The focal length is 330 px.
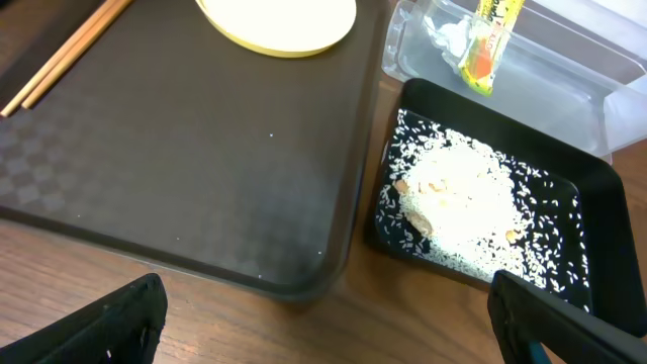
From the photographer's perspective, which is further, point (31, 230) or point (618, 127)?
point (618, 127)

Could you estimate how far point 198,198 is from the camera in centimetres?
26.8

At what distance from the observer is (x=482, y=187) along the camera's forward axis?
0.35 metres

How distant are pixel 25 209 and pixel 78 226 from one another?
0.122 feet

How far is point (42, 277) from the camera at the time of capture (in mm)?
220

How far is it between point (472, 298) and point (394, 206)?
0.11 metres

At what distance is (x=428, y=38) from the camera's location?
0.40 m

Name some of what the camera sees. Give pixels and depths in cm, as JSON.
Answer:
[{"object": "brown tray", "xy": [202, 182], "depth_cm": 27.4}]

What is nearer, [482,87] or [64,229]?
[64,229]

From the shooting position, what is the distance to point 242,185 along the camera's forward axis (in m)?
0.28

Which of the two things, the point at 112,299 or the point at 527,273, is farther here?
the point at 527,273

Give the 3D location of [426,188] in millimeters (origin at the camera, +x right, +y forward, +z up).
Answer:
(106, 329, -9)

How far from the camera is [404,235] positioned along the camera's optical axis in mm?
303

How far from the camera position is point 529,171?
1.243 feet

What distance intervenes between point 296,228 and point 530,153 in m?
0.29

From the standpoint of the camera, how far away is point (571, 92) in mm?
458

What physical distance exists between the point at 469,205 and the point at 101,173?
1.102 feet

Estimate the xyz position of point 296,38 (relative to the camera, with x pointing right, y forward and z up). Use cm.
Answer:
(-2.6, 35.7, 15.4)
